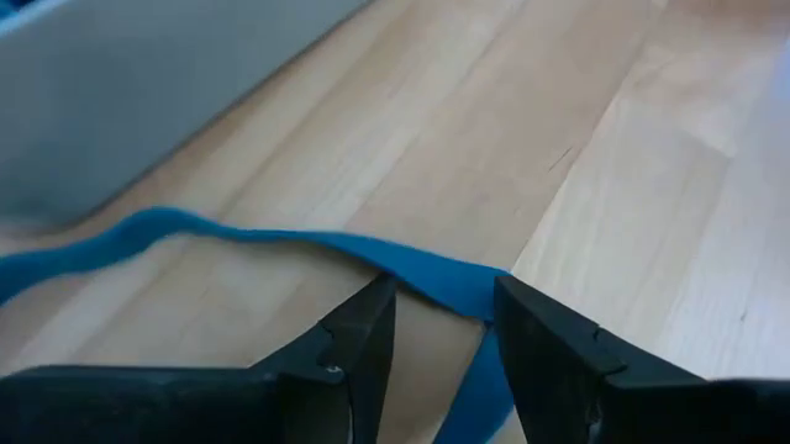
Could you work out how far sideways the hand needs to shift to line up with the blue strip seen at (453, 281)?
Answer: Right by 0.2 inches.
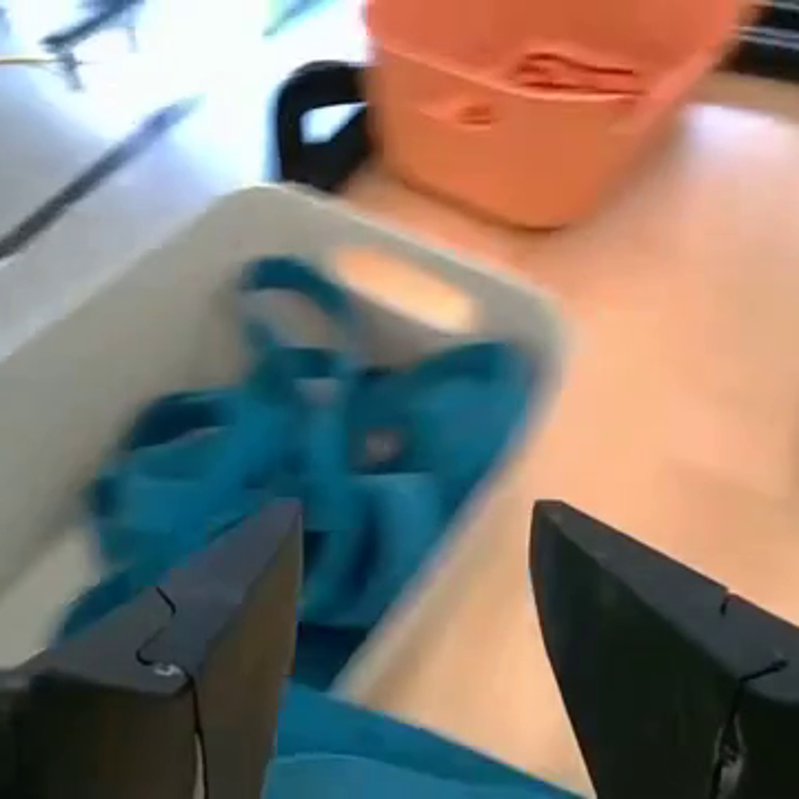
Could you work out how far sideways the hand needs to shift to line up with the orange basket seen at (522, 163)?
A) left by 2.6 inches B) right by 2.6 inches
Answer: B
